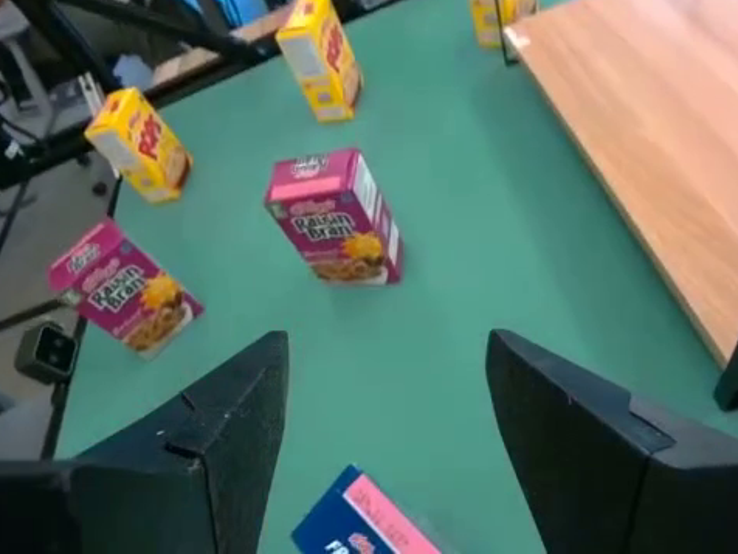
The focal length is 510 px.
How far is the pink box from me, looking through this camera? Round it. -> 37 centimeters.
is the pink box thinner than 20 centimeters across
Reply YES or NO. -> YES.
